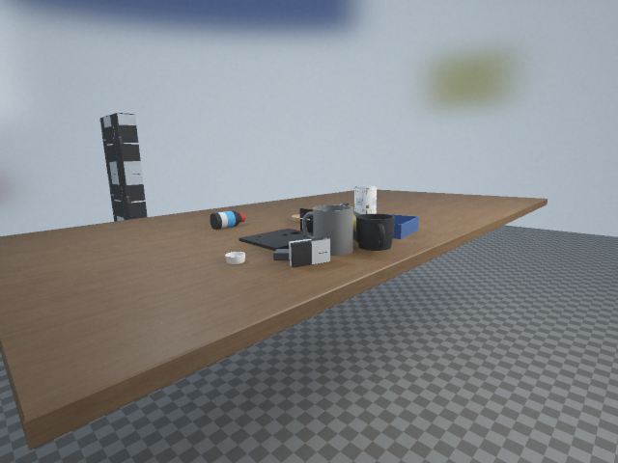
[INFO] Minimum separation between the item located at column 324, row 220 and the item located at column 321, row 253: 3.1 cm
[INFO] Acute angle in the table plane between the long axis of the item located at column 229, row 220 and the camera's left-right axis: 42 degrees
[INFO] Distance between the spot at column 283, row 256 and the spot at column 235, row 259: 9.8 cm
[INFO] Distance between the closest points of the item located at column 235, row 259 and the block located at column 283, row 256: 5.9 cm
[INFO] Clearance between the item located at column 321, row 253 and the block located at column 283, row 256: 2.9 cm
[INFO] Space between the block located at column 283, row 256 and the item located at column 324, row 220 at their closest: 5.3 cm
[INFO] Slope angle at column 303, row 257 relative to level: 90 degrees
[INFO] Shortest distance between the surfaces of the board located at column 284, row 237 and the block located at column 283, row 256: 4.1 cm
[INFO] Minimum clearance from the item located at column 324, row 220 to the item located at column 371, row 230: 1.5 cm
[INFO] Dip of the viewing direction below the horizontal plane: 12 degrees
